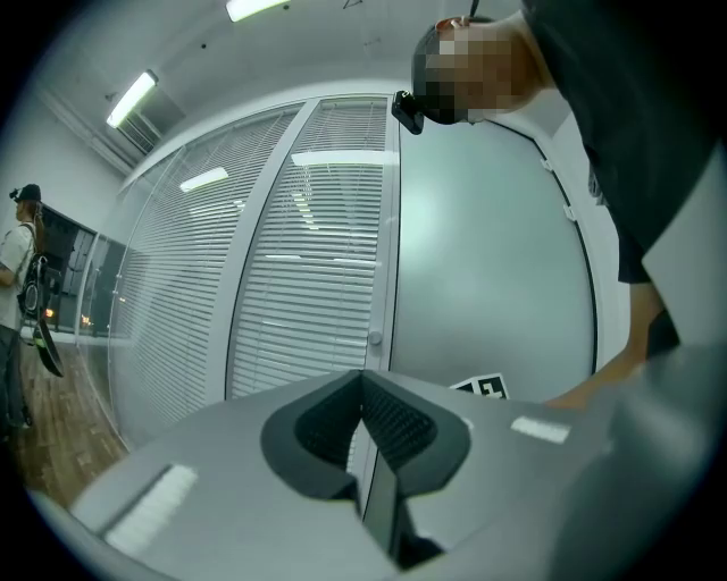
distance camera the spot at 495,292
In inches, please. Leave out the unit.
15.8
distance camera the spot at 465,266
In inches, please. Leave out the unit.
16.6
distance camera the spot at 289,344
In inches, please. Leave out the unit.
15.5
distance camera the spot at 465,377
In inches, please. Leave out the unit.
14.3
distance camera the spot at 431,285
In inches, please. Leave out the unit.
16.4
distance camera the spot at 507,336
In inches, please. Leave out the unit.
14.8
